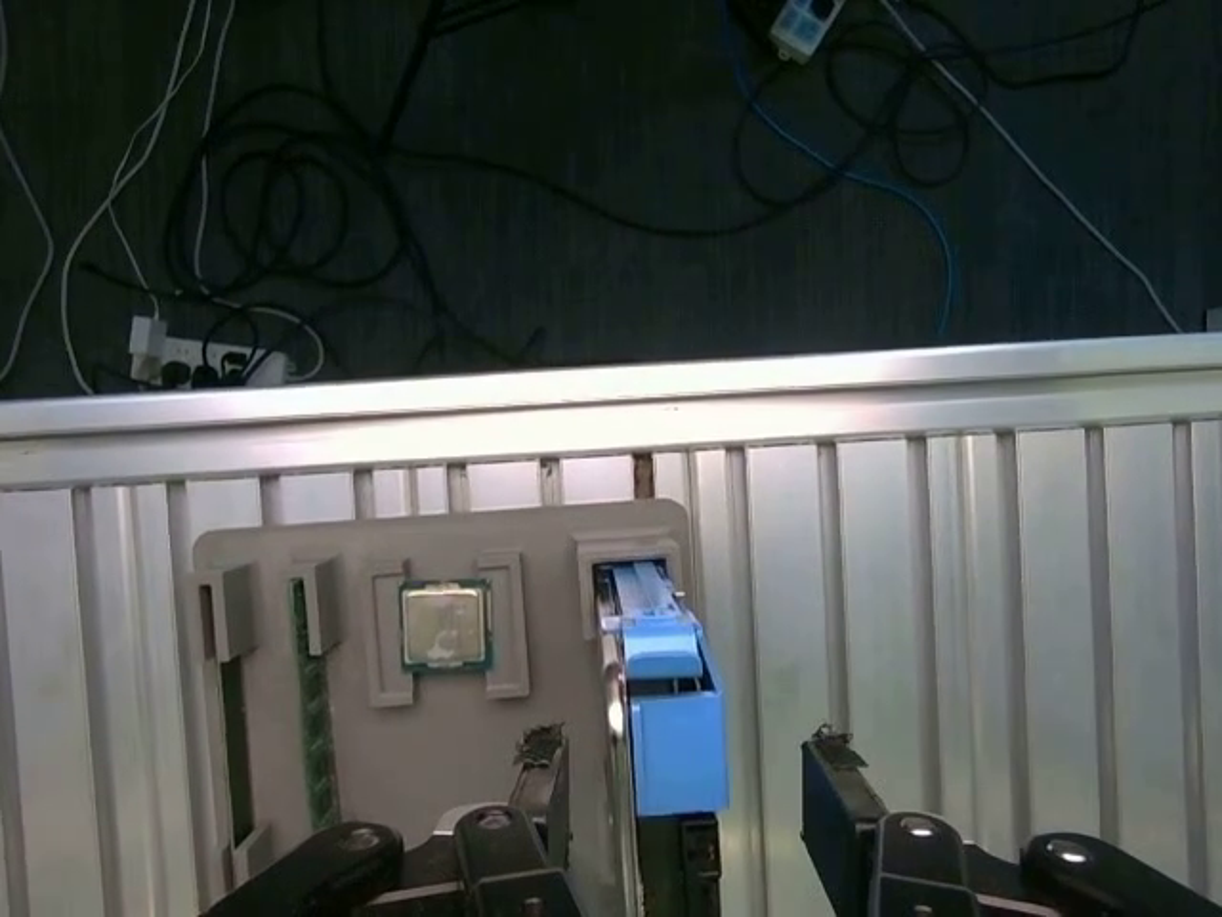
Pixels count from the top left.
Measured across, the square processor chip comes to 1.4 inches.
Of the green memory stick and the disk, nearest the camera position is the disk.
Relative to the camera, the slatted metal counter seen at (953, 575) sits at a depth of 12.9 inches.
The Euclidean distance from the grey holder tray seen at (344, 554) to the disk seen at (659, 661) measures 7.6 inches.
